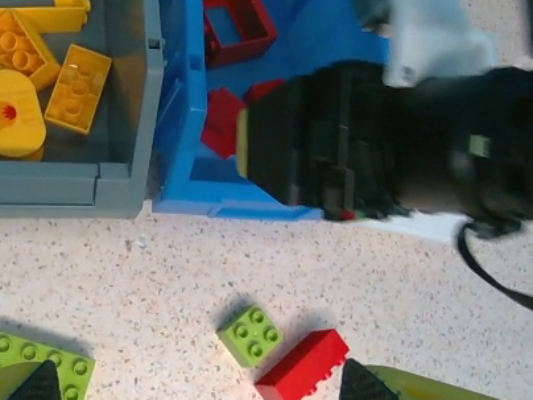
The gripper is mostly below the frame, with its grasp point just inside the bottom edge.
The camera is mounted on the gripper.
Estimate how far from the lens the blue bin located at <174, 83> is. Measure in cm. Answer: Approximately 30.8cm
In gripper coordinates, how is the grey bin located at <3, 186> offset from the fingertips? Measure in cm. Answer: Left by 11.6cm / down by 5.5cm / forward by 20.0cm
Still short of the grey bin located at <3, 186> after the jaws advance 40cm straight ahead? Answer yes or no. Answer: No
